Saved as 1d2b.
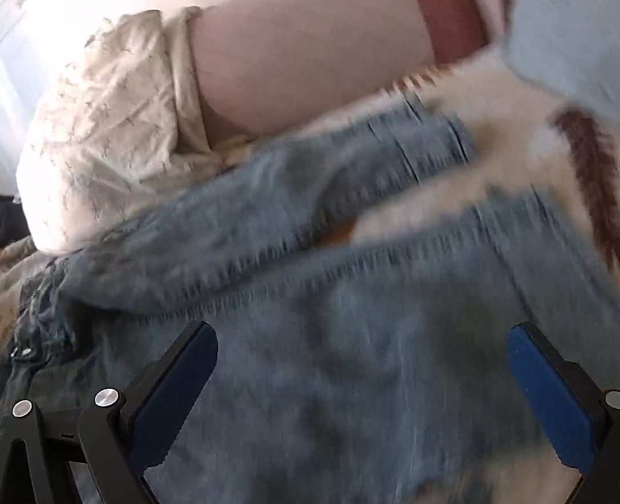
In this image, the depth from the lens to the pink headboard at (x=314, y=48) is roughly 16 inches.
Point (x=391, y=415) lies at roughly 7 inches from the camera.
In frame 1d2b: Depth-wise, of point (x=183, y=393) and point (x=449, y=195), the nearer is point (x=183, y=393).
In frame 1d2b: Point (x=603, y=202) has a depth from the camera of 8 inches.
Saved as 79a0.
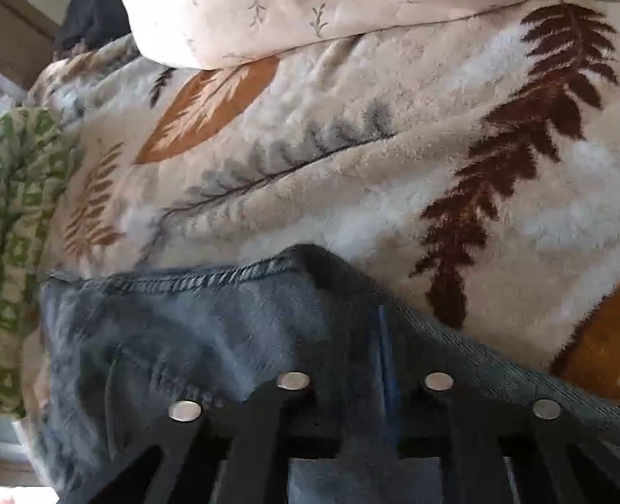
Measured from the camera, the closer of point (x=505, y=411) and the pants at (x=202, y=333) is point (x=505, y=411).
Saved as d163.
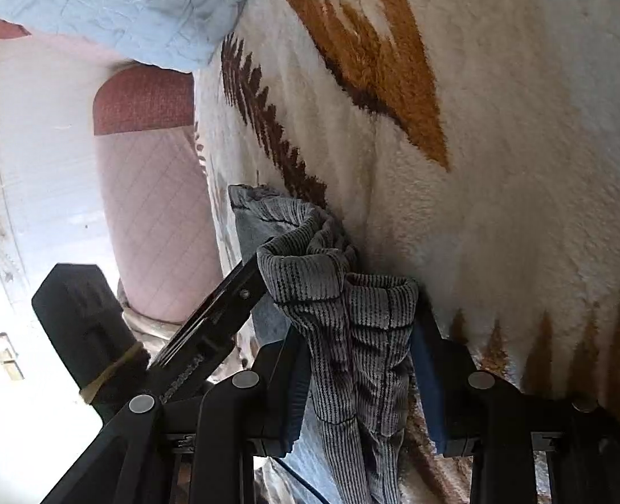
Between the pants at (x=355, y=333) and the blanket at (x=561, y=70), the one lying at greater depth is the pants.
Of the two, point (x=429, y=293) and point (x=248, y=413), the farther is point (x=429, y=293).
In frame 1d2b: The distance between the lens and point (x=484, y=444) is 5 inches.
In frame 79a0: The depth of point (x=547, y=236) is 5 inches.
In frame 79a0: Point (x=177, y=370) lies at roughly 7 inches from the camera.
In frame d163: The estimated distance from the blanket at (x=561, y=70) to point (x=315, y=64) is 4 inches.
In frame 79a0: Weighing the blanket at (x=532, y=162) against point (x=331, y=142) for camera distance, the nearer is the blanket at (x=532, y=162).
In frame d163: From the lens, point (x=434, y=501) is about 5 inches away.
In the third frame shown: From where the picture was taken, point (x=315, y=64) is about 5 inches away.
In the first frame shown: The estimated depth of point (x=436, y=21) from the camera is 15 inches.
